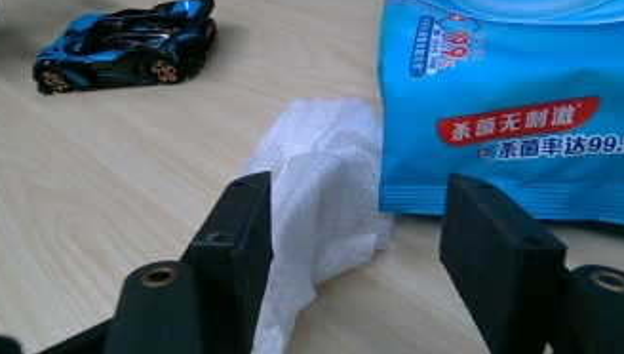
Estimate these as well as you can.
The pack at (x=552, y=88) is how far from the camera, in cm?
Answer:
I'd say 13.5 cm.
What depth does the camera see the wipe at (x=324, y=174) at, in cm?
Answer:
It's roughly 13.5 cm from the lens.
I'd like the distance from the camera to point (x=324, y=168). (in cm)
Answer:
13.5 cm or so.
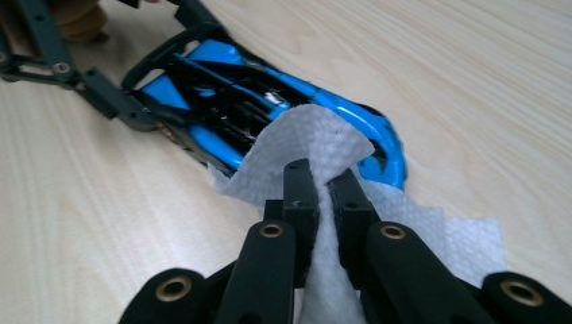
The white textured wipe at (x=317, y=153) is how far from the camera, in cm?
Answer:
I'd say 9.1 cm.
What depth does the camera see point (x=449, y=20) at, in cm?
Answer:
It's roughly 21.1 cm from the lens.
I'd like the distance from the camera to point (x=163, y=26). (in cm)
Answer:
23.4 cm or so.
